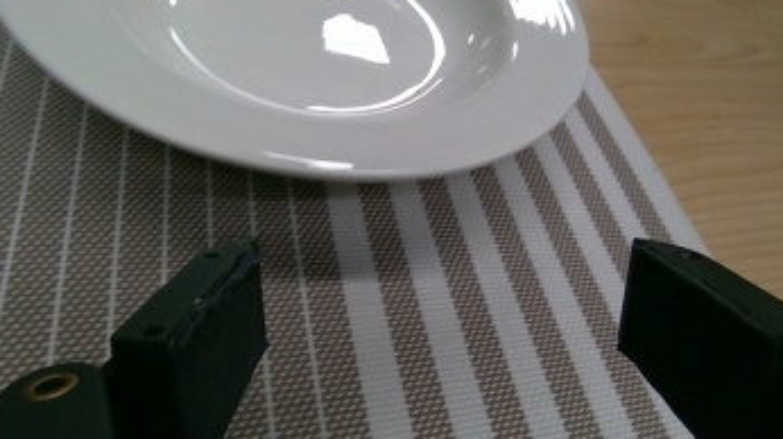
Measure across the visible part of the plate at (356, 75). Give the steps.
Physical span ≈ 16.4 cm
Edges: (50, 74), (584, 74)
Apparent span = 584 - 50 = 534 px
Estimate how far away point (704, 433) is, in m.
0.072
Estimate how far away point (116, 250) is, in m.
0.141
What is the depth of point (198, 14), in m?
0.194
